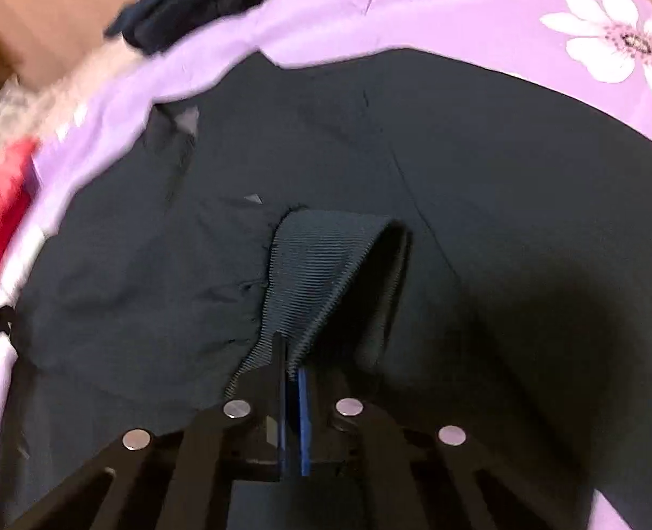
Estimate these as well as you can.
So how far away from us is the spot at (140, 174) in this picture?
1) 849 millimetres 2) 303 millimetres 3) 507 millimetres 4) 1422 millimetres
2

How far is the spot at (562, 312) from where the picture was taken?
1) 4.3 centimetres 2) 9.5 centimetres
2

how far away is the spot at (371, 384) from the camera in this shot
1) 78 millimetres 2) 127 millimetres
2

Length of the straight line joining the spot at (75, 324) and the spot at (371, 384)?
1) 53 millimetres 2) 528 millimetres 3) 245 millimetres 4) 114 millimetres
3

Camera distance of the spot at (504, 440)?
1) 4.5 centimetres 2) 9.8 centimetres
2

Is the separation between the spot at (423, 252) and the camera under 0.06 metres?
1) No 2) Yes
1

